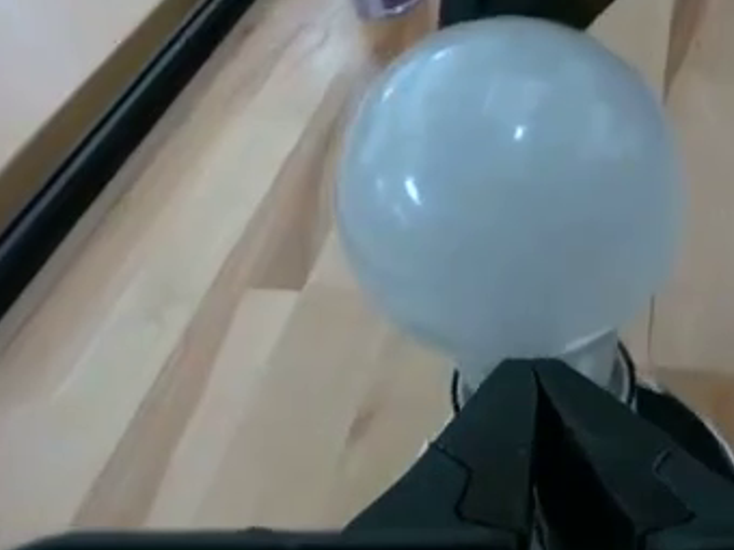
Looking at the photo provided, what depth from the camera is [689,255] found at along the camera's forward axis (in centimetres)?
25.1

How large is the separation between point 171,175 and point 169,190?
1.4 centimetres

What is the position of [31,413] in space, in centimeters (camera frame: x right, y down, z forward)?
(-13.5, 5.6, 30.8)

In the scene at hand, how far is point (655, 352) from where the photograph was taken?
231mm

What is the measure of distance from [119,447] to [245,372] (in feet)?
0.175

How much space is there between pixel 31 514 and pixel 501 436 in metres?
0.251

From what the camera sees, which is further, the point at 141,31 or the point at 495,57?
the point at 141,31

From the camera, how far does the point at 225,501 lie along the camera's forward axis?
25.1 centimetres

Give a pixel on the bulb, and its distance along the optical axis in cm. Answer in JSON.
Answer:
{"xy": [506, 184], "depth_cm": 11.3}

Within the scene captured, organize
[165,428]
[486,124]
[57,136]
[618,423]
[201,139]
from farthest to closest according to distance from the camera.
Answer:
[57,136] → [201,139] → [165,428] → [486,124] → [618,423]

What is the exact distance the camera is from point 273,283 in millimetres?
312

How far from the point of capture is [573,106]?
115 mm

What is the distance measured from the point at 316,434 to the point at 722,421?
0.138 m

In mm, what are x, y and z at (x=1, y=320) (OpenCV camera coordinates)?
(-169, 21, 354)

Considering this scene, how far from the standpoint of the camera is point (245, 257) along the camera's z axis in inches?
12.95

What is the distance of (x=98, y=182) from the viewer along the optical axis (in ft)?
1.303

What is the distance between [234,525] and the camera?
244 mm

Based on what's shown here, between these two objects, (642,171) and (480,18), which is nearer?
(642,171)
